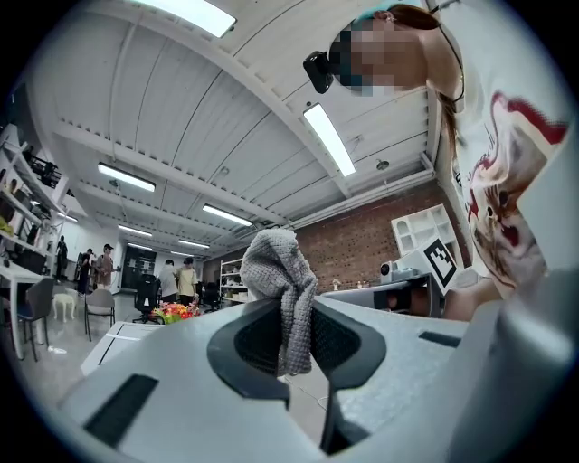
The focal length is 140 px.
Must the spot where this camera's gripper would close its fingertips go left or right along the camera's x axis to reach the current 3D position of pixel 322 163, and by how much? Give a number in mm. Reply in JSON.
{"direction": "right", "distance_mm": 482}

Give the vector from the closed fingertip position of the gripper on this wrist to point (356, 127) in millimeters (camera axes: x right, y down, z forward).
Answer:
(924, -1509, 1451)

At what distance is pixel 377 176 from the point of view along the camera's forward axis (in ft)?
8.194

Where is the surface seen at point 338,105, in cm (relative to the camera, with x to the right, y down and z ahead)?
(59.2, -154.7, 129.9)

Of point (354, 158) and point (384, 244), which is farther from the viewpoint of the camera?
point (384, 244)

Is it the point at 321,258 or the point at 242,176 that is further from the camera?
the point at 321,258

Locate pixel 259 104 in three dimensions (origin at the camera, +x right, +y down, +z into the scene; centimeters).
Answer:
(-38.1, -149.5, 127.0)

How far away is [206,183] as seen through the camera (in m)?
2.377

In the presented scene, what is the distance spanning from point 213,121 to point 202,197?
1.935 metres

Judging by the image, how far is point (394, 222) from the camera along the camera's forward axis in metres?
2.152

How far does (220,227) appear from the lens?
4450mm

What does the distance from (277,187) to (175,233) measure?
4.893 meters

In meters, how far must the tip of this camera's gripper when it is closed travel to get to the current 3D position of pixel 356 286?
3.034

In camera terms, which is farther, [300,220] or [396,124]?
[300,220]

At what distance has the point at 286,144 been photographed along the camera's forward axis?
6.104 feet

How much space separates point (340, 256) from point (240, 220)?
2497mm

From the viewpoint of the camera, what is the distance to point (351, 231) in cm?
295.5

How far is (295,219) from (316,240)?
1045 mm

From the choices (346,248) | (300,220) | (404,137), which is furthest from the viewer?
(300,220)

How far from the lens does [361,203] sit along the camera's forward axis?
279.7 cm

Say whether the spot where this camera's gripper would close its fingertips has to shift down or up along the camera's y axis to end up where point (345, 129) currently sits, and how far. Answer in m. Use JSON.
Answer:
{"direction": "up", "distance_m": 1.476}

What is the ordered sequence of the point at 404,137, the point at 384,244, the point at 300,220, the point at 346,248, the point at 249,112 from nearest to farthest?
the point at 249,112, the point at 404,137, the point at 384,244, the point at 346,248, the point at 300,220

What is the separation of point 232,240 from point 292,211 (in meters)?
3.139

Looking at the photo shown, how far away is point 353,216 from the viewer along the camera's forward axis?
3.011 meters

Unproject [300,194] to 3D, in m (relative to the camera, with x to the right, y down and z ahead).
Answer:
(0.222, -0.797, 3.080)

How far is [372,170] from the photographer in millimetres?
2345

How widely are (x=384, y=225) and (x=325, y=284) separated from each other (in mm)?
1846
